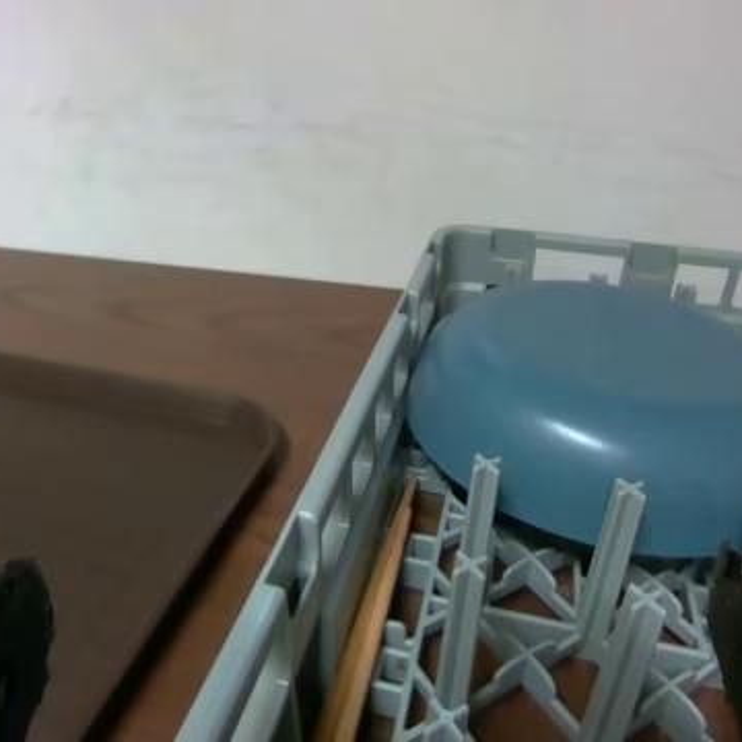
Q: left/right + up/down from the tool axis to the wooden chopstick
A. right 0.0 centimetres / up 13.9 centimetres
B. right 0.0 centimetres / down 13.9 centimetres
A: B
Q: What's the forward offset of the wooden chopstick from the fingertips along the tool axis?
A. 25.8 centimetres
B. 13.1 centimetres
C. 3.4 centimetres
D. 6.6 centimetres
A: B
